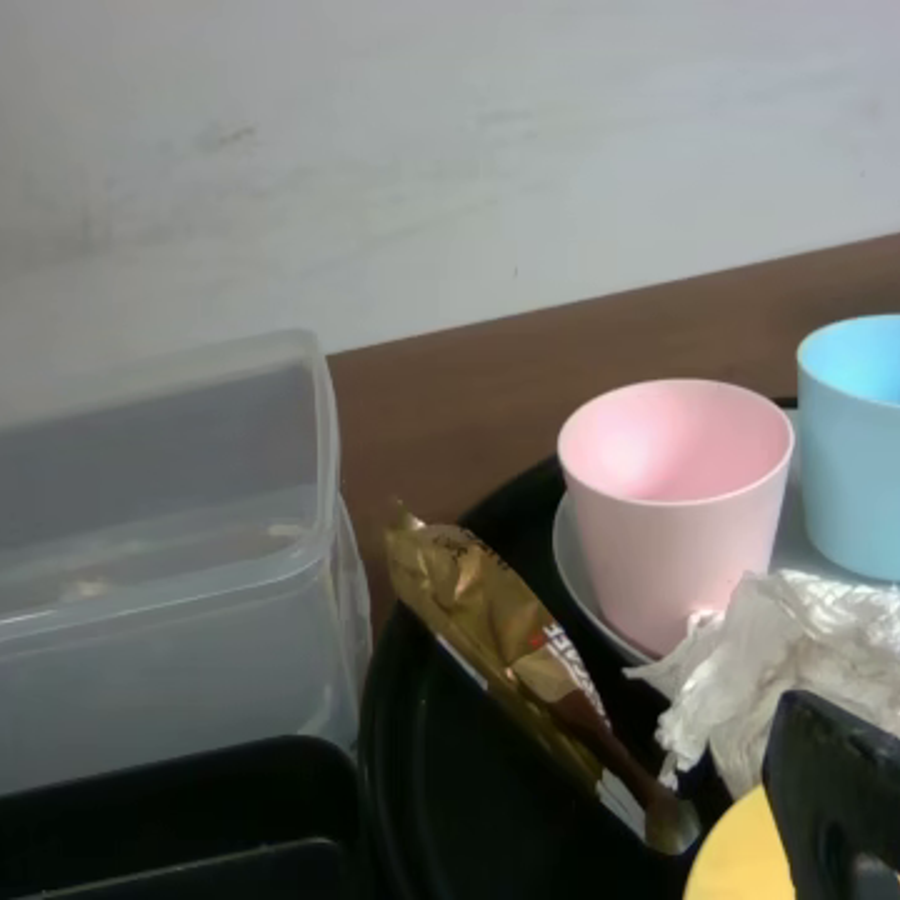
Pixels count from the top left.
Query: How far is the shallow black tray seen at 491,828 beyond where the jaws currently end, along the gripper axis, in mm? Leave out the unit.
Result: 112
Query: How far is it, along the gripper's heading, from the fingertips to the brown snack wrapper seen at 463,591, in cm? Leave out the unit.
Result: 18.5
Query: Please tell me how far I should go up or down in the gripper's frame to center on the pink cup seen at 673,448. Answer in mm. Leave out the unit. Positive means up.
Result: -61
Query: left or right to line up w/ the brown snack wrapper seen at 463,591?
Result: right
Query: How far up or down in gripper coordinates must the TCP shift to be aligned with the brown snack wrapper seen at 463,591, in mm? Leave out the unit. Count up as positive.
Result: -112
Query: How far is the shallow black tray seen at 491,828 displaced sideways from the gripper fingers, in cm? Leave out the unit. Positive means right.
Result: 3.7
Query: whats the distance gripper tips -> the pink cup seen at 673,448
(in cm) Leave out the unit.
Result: 24.0
